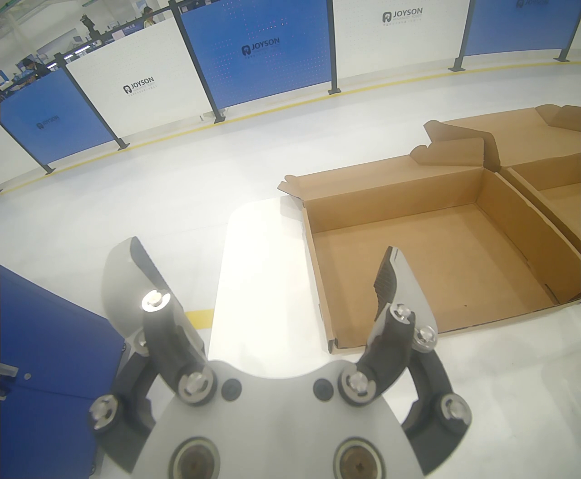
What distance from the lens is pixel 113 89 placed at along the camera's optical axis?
2.51m

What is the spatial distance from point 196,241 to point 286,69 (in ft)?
7.39

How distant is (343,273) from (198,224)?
1488 millimetres

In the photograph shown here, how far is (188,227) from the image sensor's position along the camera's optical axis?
1.64 meters

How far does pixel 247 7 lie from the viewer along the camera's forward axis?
6.347 feet

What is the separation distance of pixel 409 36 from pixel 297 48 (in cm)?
121.5

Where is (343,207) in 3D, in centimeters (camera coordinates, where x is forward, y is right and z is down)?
(37.8, 11.0, -5.6)

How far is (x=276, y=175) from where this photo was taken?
5.902 ft

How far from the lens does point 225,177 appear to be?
1.96 metres

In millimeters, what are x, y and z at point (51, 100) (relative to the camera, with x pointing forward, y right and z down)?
(2526, -2991, -1813)

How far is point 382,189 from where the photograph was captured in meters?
0.36

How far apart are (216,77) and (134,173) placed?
58.10 inches

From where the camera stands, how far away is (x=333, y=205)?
376mm

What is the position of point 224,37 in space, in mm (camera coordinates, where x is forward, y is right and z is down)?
(2142, -593, -2104)

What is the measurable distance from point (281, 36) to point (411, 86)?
5.033ft

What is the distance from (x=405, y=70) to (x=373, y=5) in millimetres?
861

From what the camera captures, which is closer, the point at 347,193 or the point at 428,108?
the point at 347,193

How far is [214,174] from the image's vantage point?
80.08 inches

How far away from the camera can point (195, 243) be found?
152.1cm

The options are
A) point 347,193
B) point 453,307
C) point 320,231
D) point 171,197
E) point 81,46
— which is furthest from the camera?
point 81,46

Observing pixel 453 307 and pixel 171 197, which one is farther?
pixel 171 197

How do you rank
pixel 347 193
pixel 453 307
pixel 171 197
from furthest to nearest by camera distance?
1. pixel 171 197
2. pixel 347 193
3. pixel 453 307

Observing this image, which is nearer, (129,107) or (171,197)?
(171,197)
